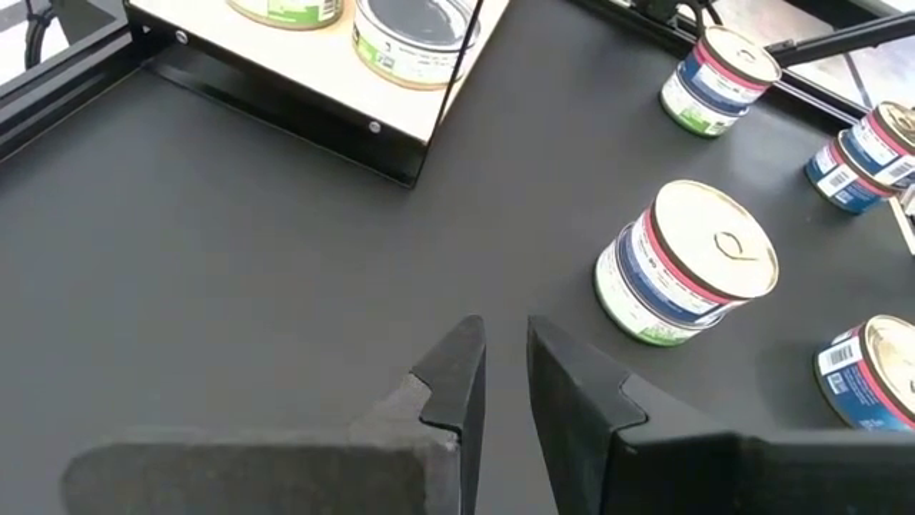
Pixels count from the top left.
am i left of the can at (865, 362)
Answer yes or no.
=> Yes.
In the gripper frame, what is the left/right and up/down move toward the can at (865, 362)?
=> 0.264 metres to the right; 0.115 metres down.
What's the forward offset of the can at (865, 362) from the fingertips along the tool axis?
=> 0.174 metres.
